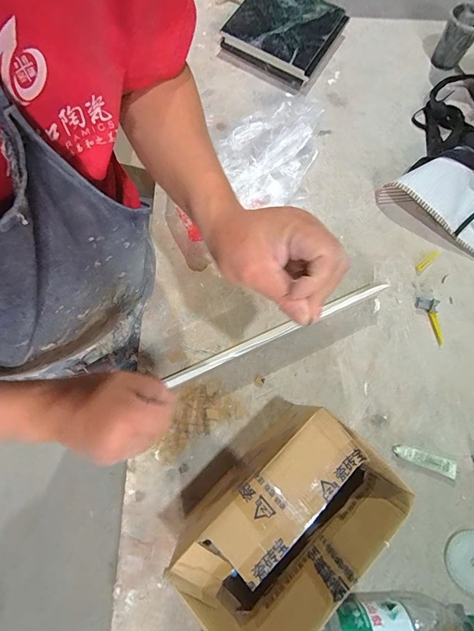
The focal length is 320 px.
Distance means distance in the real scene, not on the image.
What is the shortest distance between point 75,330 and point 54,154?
0.188 m

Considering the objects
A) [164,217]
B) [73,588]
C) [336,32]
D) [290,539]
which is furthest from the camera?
[73,588]

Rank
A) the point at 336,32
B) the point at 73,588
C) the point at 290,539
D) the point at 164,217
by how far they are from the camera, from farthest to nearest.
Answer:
the point at 73,588 > the point at 336,32 > the point at 164,217 > the point at 290,539

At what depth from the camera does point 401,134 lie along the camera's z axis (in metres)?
0.647

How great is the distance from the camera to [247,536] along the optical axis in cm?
30.9

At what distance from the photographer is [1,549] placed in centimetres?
114.0

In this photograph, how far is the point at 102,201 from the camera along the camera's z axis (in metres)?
0.263

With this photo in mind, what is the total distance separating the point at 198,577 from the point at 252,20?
3.109 ft

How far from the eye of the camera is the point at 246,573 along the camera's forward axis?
0.977ft

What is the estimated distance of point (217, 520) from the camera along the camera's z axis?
12.46 inches

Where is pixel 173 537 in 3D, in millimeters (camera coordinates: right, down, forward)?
(-89, 311, 445)

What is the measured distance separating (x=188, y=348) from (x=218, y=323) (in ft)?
0.208

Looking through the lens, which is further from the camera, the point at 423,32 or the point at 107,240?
the point at 423,32

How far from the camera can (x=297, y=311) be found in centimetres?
25.4

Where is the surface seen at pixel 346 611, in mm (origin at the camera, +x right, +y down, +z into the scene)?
(139, 375, 402)

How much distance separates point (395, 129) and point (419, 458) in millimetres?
618

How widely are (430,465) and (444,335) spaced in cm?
20.6

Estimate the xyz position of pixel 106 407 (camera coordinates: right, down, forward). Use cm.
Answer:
(-11.7, 8.3, 28.5)

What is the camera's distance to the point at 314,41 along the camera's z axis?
2.115ft

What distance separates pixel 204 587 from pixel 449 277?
22.70 inches

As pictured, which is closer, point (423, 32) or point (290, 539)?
point (290, 539)

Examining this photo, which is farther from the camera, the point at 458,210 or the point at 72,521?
the point at 72,521

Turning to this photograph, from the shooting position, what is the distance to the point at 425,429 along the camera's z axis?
49.4cm
